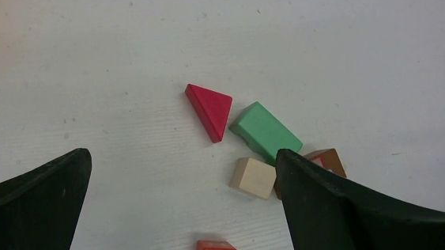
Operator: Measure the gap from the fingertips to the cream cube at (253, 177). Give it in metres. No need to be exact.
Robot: About 0.14 metres.
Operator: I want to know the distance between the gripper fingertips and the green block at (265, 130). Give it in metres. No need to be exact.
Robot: About 0.15 metres.
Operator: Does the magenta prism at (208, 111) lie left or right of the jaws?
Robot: Right.
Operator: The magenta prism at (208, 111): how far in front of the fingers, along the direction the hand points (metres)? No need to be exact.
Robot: About 0.11 metres.
